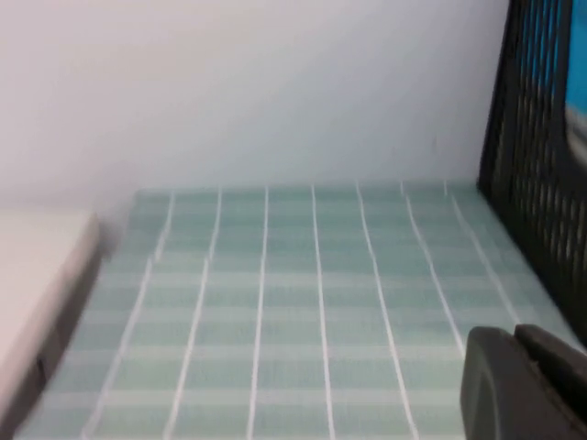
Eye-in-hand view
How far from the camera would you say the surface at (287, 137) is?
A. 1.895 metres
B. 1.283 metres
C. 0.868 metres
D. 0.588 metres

D

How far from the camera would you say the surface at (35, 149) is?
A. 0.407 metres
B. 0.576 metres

B

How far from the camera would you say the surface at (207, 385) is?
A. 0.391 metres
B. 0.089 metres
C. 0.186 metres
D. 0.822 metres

A

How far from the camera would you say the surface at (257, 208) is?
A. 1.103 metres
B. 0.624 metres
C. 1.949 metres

B

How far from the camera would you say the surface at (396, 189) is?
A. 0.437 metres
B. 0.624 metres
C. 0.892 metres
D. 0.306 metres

B

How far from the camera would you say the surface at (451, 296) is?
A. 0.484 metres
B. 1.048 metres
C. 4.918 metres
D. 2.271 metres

A

